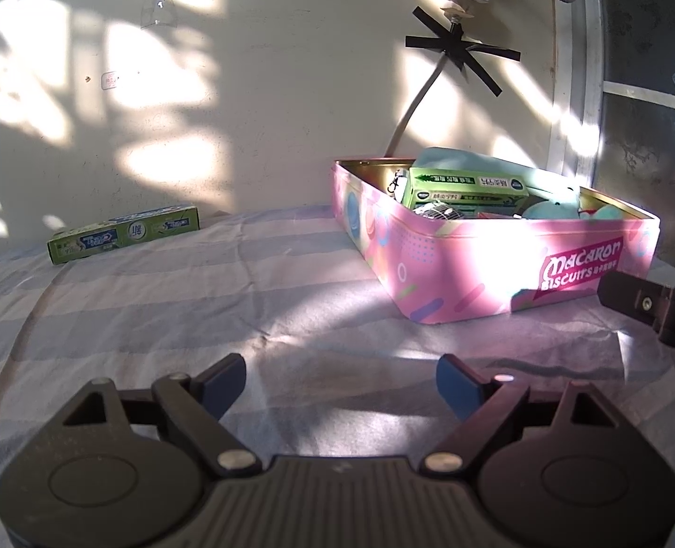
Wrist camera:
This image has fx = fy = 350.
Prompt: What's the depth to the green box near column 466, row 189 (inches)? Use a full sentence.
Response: From the lens, the green box near column 466, row 189 is about 12.3 inches away.

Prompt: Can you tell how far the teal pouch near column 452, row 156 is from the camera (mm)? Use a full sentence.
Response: The range from the camera to the teal pouch near column 452, row 156 is 371 millimetres.

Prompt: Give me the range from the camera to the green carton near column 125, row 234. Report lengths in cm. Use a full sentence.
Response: Looking through the camera, the green carton near column 125, row 234 is about 37.1 centimetres away.

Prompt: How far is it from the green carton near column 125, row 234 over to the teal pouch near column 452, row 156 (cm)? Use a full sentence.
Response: A straight line from the green carton near column 125, row 234 to the teal pouch near column 452, row 156 would be 39.9 centimetres long.

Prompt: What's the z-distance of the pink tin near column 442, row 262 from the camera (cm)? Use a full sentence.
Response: The z-distance from the camera to the pink tin near column 442, row 262 is 20.8 centimetres.

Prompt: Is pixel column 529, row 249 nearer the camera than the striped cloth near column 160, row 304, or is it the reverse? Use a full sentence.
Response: Of pixel column 529, row 249 and the striped cloth near column 160, row 304, the one in front from the camera's view is pixel column 529, row 249.

